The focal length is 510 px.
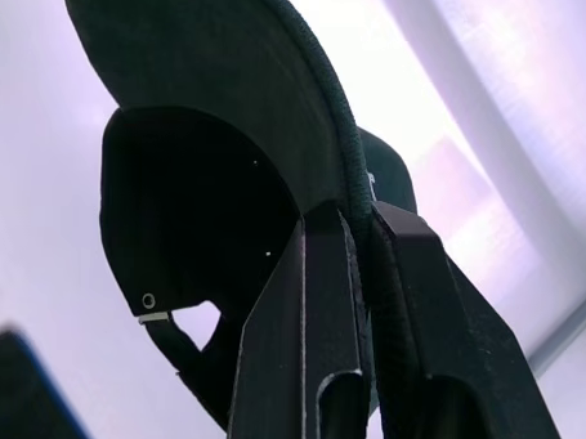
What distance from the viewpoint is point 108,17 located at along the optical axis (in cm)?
13.7

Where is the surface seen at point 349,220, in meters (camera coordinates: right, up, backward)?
(0.010, 0.000, -0.090)

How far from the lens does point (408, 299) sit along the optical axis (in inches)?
2.76

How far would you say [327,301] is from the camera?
0.228ft

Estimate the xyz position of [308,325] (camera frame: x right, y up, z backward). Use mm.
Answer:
(2, -14, -67)

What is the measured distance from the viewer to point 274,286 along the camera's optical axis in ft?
0.24

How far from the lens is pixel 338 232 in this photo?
0.08 m

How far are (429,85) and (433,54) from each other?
5.8 centimetres

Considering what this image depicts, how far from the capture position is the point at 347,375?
0.203 ft

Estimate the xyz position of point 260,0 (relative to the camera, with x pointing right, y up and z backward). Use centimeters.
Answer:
(-0.6, 4.2, -9.4)

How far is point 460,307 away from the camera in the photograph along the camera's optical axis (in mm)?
70

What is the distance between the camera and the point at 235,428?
0.06 m

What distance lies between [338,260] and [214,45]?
71mm

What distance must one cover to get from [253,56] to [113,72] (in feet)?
0.22

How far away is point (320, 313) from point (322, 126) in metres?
0.04

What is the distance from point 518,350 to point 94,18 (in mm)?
134

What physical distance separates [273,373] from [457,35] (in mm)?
961

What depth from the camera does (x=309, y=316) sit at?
68mm
